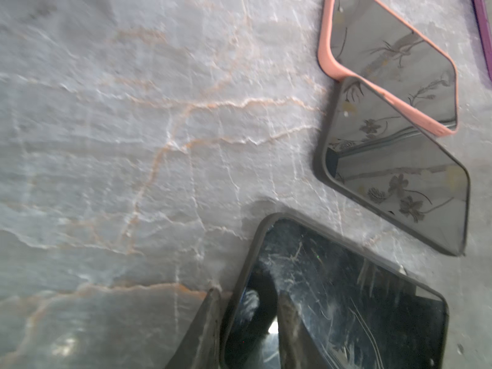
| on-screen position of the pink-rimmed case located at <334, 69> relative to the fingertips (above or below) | Above. |
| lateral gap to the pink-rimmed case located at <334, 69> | 0.06 m to the right. |
